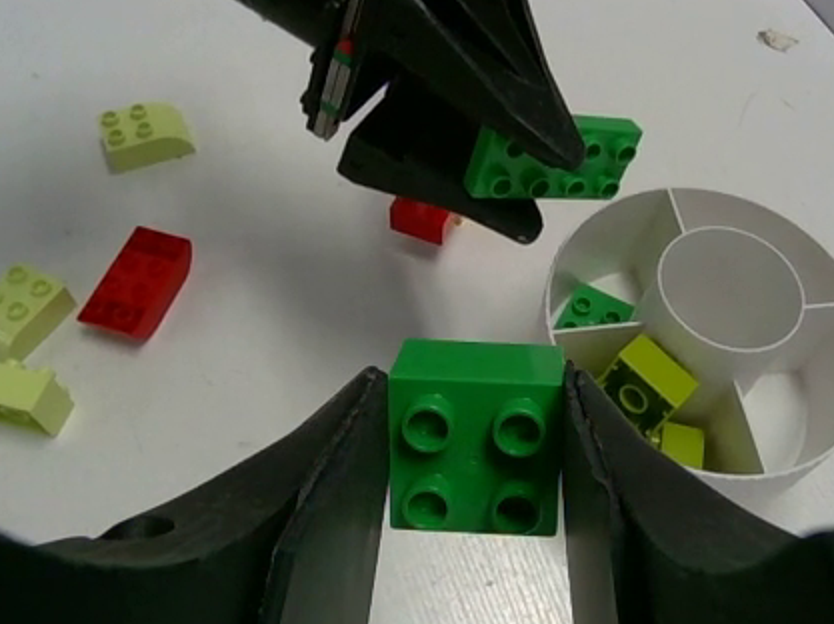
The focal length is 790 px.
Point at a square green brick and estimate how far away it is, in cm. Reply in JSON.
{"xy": [477, 409], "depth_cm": 13.7}
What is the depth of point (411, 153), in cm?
28.6
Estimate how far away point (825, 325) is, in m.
0.368
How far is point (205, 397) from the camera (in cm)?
39.9
